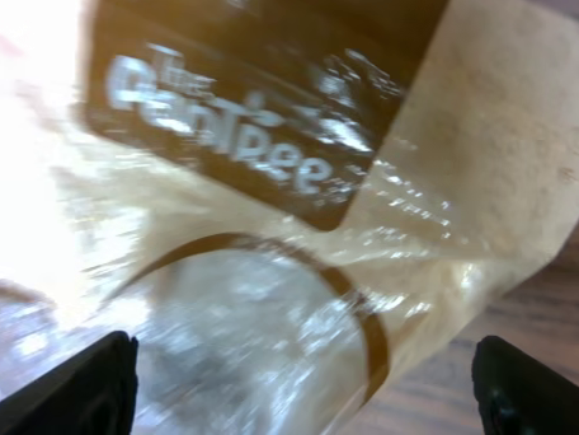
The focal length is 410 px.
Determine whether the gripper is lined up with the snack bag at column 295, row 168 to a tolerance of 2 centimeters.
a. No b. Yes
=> a.
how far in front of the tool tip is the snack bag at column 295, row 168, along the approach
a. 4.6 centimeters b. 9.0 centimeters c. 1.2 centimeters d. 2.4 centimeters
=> d.
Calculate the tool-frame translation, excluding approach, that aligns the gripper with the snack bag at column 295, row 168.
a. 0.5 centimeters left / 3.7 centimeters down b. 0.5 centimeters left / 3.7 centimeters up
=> b.
